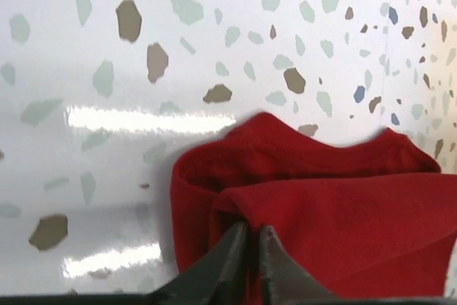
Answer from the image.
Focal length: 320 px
Operator: For alignment with the red cloth located at column 369, row 215, is a left correction of the hand required?
Robot: No
Operator: Tell me the along-axis distance from the gripper's tips to the red cloth located at column 369, row 215. (in centimeters)
Robot: 2.9
